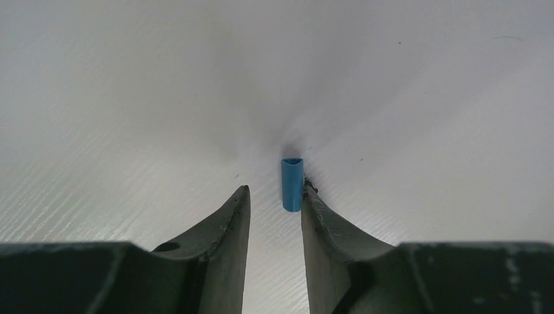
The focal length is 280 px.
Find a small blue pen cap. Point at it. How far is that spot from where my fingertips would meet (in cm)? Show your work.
Where the fingertips would meet: pixel (275, 191), depth ≈ 14.9 cm
Small blue pen cap: pixel (291, 163), depth ≈ 16.1 cm
Ahead = object depth − fingertip depth = 16.1 − 14.9 = 1.2 cm
Right of the fingertips ≈ 0.9 cm
Down from the fingertips ≈ -1.4 cm
Distance = √(ahead² + right² + down²) = √(1.2² + 0.9² + (-1.4)²) = 2.1 cm
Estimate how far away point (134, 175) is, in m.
0.162
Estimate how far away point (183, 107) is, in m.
0.153
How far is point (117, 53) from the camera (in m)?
0.142
